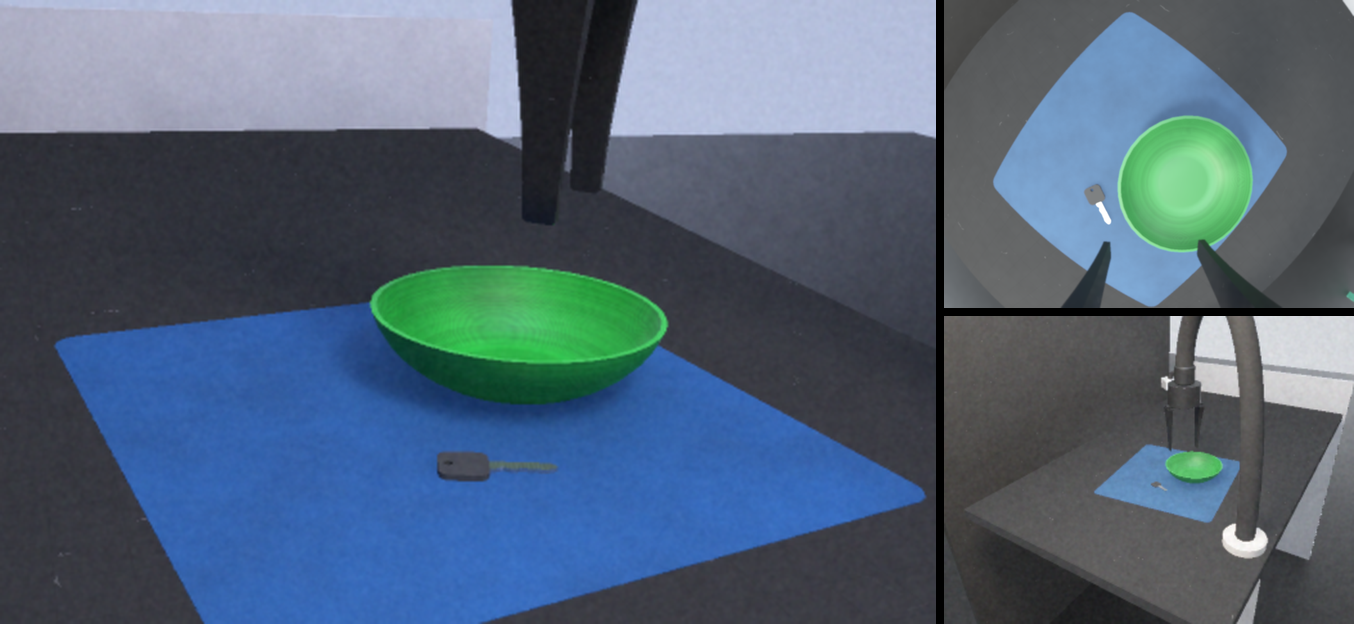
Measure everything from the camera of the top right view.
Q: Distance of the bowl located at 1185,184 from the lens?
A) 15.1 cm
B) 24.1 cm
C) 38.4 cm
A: B
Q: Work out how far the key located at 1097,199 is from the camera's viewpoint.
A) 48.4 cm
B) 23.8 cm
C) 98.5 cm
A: B
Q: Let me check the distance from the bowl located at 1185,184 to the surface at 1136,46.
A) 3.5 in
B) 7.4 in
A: B
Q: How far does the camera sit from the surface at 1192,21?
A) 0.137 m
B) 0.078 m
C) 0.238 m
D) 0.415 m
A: C
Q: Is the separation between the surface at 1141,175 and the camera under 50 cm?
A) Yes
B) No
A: A
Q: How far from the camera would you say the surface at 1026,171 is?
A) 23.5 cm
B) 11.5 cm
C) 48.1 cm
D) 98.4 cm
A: A
